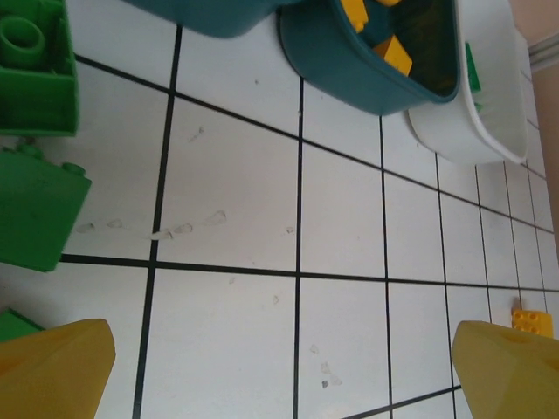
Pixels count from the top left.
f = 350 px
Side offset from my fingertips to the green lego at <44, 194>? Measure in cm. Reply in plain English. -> Measured sideways from the fingers, the position of the green lego at <44, 194> is 9.0 centimetres to the left.
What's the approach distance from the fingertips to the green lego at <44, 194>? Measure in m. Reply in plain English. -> Looking down the gripper's axis, the fingertips are behind the green lego at <44, 194> by 0.049 metres.
